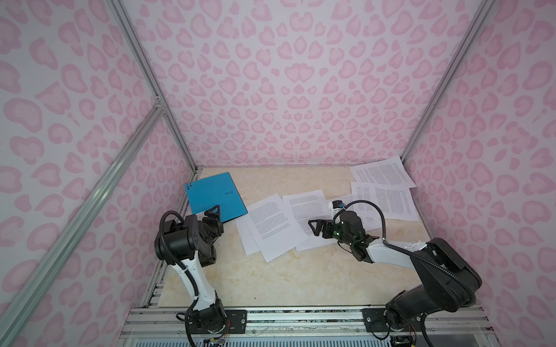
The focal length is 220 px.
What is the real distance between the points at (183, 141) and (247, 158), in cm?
33.7
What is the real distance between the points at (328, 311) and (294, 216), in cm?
40.6
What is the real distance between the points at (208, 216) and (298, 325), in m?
0.532
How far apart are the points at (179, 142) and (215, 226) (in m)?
0.501
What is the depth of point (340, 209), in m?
0.812
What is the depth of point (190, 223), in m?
0.591
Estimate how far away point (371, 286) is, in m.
0.832
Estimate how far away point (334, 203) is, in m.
0.829
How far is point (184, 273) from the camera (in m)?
0.570
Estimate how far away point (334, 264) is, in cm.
88.0
